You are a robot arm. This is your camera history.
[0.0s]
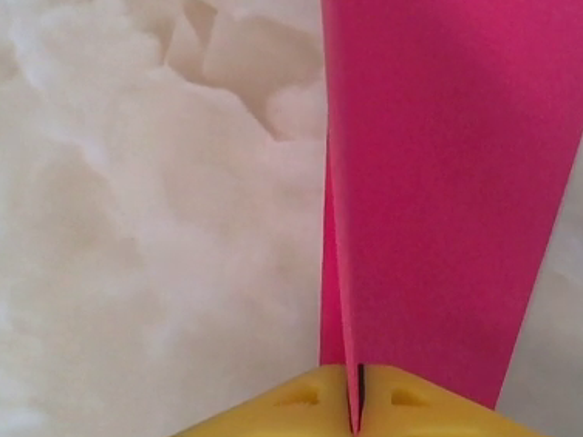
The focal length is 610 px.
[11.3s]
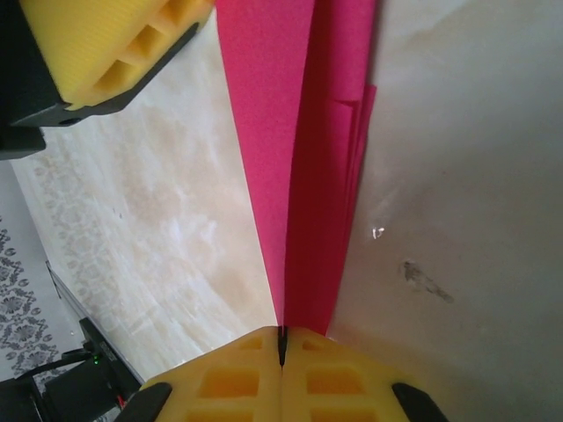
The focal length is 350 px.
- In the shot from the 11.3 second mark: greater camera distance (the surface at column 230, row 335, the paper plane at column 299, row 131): the surface at column 230, row 335
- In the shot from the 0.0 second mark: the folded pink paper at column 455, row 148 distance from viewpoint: 13.5 cm
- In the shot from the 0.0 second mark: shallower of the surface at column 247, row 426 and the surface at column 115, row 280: the surface at column 247, row 426
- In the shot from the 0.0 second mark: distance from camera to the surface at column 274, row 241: 13.2 cm
